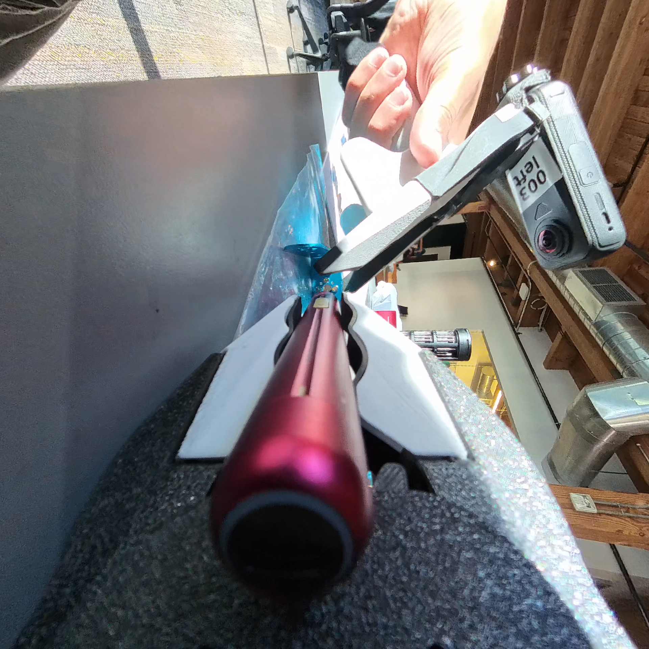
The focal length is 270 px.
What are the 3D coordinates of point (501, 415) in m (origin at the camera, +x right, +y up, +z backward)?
(2.854, -1.472, -4.400)

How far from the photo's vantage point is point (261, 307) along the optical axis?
0.14 meters

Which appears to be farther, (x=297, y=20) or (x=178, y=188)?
(x=297, y=20)

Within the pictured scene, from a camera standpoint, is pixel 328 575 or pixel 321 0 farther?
pixel 321 0

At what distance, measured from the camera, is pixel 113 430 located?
0.223 feet

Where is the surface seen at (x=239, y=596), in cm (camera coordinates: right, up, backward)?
(-1.3, -4.0, -4.0)

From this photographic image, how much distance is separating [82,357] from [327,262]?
0.10 meters

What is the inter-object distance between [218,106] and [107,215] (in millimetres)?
77

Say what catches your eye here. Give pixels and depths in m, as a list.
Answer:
- black cylindrical holder [442, 342]: 0.457 m

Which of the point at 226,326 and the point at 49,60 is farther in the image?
the point at 49,60

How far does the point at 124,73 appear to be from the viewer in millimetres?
868

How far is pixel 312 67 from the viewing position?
8.593 feet

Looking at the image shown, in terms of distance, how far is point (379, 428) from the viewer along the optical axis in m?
0.07

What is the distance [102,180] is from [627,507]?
3.25 meters

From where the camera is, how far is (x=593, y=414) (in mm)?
2403

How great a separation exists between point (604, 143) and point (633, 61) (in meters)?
0.75

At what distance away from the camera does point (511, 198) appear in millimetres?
4863

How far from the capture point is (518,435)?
388.2cm
